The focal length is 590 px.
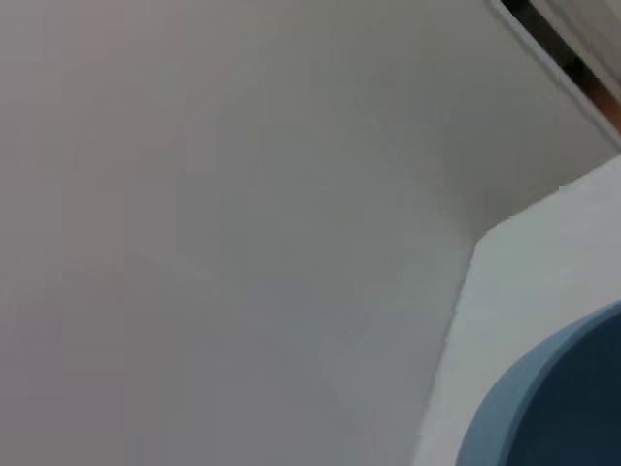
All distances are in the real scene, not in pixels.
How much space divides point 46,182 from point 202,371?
181 mm

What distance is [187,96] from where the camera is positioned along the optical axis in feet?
1.760

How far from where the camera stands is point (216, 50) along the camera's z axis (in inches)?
22.65

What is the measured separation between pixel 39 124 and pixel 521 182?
22.50 inches

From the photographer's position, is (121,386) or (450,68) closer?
(121,386)

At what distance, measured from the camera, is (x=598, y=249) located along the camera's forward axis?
529mm

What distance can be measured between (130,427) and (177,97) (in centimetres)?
28.4

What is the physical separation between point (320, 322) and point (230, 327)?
93 millimetres

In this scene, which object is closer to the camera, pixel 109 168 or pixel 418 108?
pixel 109 168

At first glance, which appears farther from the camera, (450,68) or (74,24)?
(450,68)

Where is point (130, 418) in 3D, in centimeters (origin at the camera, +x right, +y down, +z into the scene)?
(-11.7, 12.4, 40.2)

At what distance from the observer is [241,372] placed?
0.463 m

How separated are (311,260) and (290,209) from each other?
0.173ft

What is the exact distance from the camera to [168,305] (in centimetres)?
45.0

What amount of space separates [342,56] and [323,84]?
0.053m

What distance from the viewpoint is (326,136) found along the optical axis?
62.2 centimetres

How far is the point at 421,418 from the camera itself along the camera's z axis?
0.549m

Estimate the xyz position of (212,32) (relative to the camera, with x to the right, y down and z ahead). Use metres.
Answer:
(-0.089, -0.198, 0.580)

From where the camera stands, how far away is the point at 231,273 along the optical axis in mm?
492

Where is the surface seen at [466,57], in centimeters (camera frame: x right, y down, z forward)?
(20.2, -22.2, 74.4)

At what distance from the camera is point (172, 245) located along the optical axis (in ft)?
1.547
